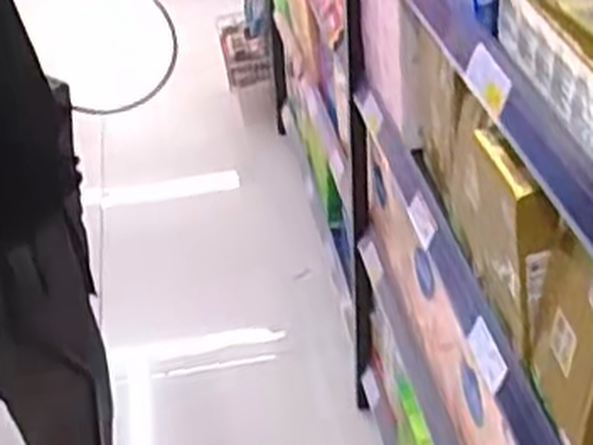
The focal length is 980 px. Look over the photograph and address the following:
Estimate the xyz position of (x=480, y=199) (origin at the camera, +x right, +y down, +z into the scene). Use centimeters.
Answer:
(19.9, -2.5, 105.4)

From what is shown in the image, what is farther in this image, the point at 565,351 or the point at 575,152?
the point at 565,351

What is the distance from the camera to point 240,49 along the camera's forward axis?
2.887 m

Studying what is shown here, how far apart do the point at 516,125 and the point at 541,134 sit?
4.7 centimetres

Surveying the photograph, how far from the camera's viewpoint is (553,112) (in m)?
0.845

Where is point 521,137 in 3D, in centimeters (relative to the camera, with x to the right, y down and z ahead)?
(20.9, -7.9, 90.4)

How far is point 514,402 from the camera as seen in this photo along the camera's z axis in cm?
105.3

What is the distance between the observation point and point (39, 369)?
1348 mm

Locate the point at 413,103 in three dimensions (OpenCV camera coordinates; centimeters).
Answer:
(16.6, -16.8, 137.7)

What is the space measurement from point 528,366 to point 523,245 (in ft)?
0.439

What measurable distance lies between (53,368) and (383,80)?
66.7cm

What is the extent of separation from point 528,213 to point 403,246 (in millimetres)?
632

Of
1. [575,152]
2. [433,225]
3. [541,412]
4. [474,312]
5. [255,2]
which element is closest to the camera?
[575,152]

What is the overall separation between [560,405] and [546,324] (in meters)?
0.076

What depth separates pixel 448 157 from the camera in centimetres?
119.2

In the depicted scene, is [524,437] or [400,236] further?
[400,236]

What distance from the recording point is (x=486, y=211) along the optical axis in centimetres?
105.2

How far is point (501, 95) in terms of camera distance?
0.917 m

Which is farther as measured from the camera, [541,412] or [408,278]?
[408,278]

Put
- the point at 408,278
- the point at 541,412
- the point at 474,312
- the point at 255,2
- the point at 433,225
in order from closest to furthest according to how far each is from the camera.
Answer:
the point at 541,412
the point at 474,312
the point at 433,225
the point at 408,278
the point at 255,2

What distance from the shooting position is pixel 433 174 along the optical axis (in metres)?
1.321

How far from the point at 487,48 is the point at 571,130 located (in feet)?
0.732

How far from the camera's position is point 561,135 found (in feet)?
2.723
